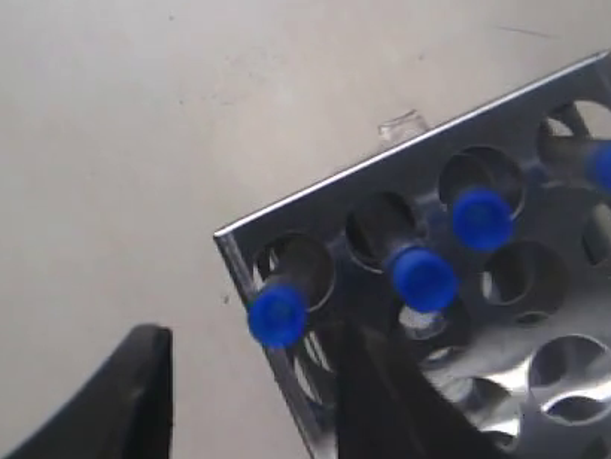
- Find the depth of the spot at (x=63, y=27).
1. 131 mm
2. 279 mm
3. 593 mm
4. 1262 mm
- 2
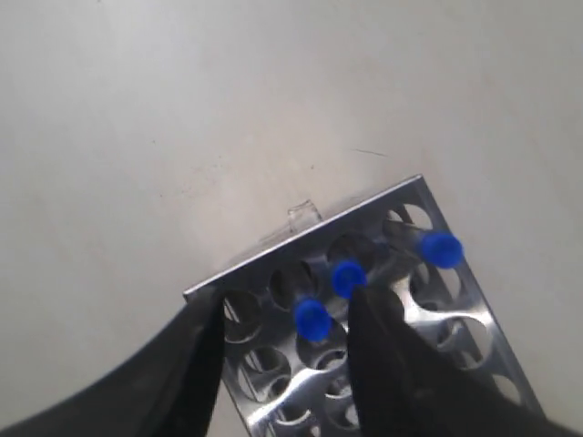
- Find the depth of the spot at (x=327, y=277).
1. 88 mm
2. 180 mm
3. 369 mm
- 2
